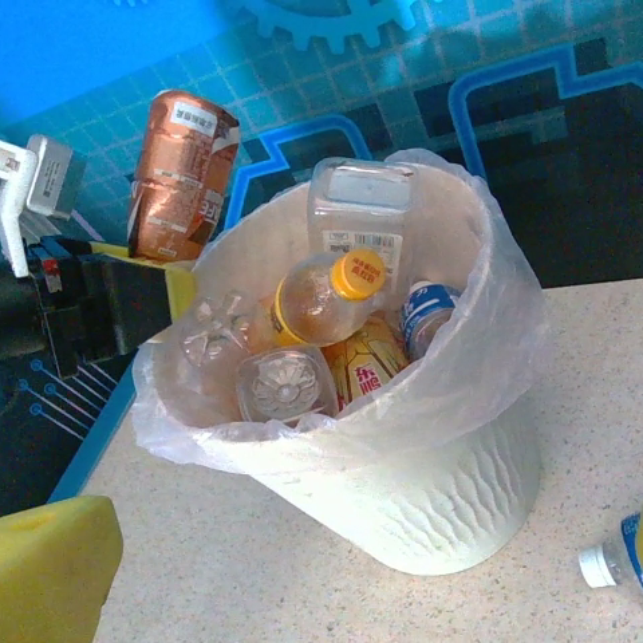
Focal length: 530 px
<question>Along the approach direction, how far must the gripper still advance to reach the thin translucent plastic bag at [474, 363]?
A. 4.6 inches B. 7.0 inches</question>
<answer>B.</answer>
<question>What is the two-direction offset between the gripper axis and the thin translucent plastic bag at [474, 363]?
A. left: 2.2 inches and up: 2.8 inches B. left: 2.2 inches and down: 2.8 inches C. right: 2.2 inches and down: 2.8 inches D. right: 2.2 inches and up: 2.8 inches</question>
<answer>C.</answer>
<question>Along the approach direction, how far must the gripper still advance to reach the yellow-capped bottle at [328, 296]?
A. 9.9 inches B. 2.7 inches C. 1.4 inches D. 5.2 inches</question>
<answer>A.</answer>
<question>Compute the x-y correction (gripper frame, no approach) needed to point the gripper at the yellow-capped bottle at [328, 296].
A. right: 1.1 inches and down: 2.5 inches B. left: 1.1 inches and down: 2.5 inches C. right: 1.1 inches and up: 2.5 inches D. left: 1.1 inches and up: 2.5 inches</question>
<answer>B.</answer>
